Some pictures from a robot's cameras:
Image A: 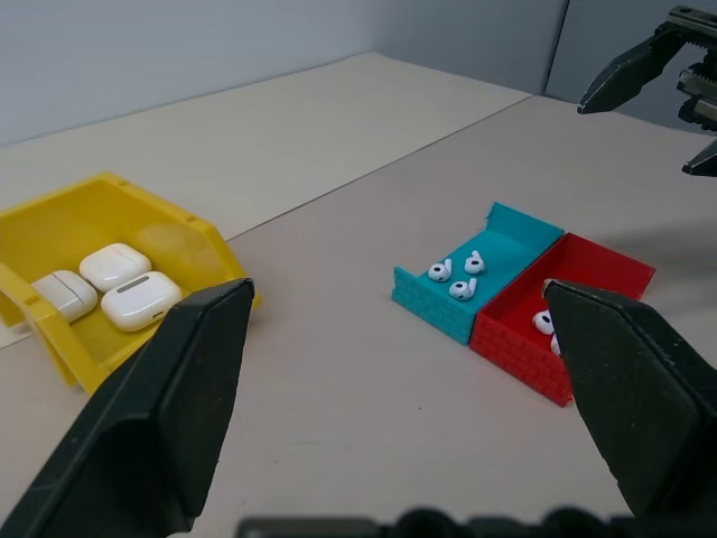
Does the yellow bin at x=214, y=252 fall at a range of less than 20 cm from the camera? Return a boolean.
false

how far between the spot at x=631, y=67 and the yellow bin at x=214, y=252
28.1 cm

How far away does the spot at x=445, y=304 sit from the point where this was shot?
29.8 cm

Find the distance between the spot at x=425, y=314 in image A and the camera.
31.4 cm

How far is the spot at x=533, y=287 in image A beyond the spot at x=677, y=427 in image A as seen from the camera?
27.9 cm

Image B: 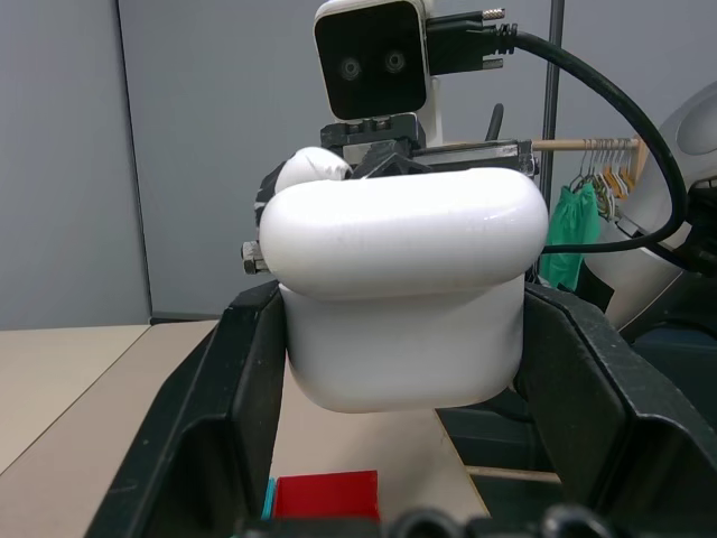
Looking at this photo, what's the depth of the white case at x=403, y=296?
8.5 cm

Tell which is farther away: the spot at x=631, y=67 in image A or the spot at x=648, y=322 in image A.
the spot at x=631, y=67 in image A

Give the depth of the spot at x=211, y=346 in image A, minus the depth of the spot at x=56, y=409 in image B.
-40.3 cm

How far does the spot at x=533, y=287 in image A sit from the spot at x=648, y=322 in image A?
28.2 cm

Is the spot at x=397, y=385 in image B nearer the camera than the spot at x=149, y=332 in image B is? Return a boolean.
true

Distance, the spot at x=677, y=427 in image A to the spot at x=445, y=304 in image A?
23.6 cm

